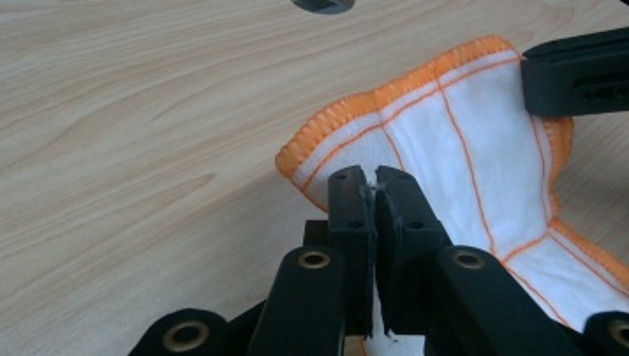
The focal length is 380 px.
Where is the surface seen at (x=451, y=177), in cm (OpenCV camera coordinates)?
(5.5, 0.0, 15.0)

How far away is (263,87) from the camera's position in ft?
0.726

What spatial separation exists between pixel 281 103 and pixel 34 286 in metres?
0.138

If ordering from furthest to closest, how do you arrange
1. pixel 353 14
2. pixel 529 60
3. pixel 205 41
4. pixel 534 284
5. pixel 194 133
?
pixel 353 14
pixel 205 41
pixel 194 133
pixel 534 284
pixel 529 60

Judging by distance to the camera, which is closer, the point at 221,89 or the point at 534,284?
the point at 534,284

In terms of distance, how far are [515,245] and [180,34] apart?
22.4cm

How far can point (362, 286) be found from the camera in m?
0.079

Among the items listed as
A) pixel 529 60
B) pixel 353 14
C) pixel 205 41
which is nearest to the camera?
pixel 529 60

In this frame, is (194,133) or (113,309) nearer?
(113,309)

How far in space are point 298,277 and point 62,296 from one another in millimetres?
123

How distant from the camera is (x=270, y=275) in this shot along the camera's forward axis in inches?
6.21

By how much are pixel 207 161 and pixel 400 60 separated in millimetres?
141

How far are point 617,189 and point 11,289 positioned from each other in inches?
11.35

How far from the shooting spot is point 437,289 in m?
0.069

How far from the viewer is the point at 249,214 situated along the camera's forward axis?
17.3 centimetres

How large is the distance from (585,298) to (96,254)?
0.685 ft

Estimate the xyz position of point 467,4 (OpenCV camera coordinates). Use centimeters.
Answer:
(12.2, -13.8, 29.9)

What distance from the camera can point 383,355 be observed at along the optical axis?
0.428ft

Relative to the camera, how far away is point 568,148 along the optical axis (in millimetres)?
165

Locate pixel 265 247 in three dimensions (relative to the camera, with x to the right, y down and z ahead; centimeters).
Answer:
(-2.1, 3.0, 16.5)

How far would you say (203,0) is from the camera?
0.868 ft

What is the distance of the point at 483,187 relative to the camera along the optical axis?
0.515ft
